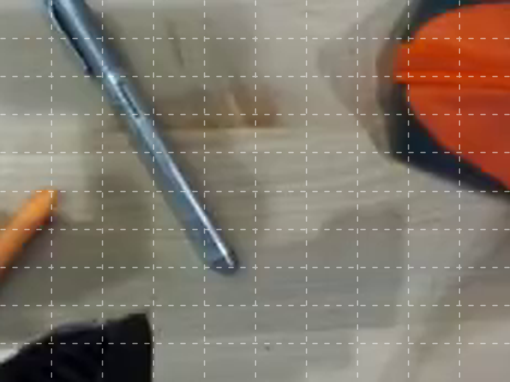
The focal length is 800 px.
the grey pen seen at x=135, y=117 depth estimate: 32.9 centimetres.
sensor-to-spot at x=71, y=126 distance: 32.9 centimetres.
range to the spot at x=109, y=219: 33.6 centimetres.
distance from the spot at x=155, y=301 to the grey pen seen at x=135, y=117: 7.9 centimetres.
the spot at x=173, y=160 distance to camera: 33.5 centimetres.
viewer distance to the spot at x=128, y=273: 34.0 centimetres.
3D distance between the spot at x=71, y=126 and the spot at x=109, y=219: 4.1 centimetres.
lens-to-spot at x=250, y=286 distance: 35.6 centimetres.
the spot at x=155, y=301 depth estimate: 34.5 centimetres.
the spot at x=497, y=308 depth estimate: 39.1 centimetres.
